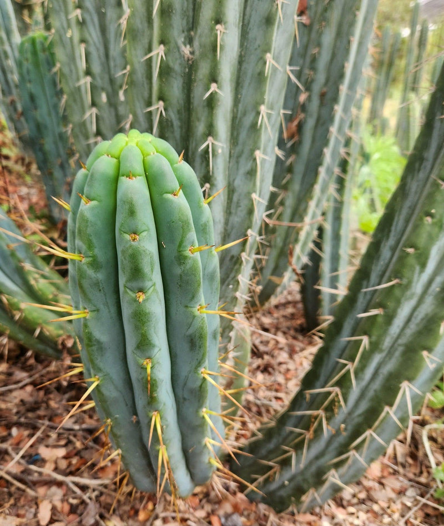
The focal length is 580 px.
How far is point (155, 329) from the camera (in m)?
0.379
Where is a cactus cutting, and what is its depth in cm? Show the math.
Pixel: (149, 307)
Edges: (129, 133), (173, 491)
Span in pixels = sqrt((173 - 129)^2 + (491 - 133)^2) = 361 px
Actual span: about 24.0 cm
Depth = focal length * actual span / span in pixels = 580 * 24.0 / 361 = 38.6 cm
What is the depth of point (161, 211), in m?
0.365
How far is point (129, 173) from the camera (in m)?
0.354
